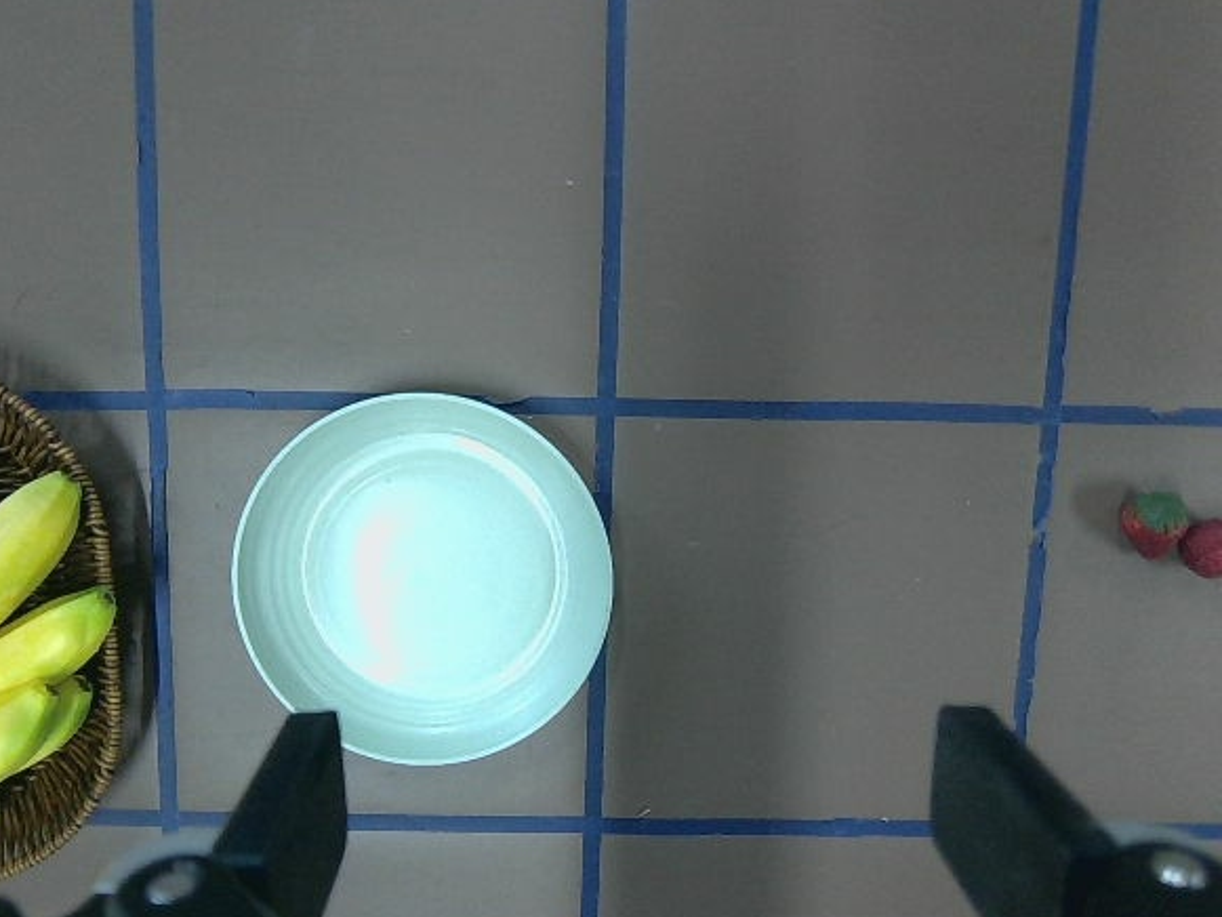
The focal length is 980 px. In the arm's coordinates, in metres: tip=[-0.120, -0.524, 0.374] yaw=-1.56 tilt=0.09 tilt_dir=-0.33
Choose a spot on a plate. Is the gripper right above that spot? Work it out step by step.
Plate: pixel (425, 573)
Where the gripper would land: (583, 488)
Error right in the picture ≈ -0.085 m
Error up in the picture ≈ -0.046 m
Picture right, in the arm's axes = (cos(yaw), sin(yaw)) = (cos(-1.56), sin(-1.56)) = (0.011, -1.000)
Picture up, in the arm's axes = (-sin(yaw), cos(yaw)) = (1.000, 0.011)
Move = error right × picture right + error up × picture up = -0.085 × (0.011, -1.000) + (-0.046) × (1.000, 0.011) = (-0.047, 0.084) m
Goal = tip + move = (-0.120, -0.524) + (-0.047, 0.084) = (-0.167, -0.440) m
Length of the move = √((-0.047)² + 0.084²) = 0.096 m
Lined up (within 0.02 m)? 0.096 ≥ 0.02, so no
